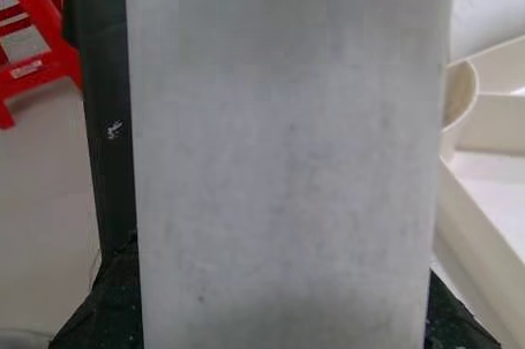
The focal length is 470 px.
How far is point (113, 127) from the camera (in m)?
0.28
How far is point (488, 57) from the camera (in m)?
0.24
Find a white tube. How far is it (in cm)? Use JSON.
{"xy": [289, 38], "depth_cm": 5.0}
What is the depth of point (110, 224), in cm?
24.3
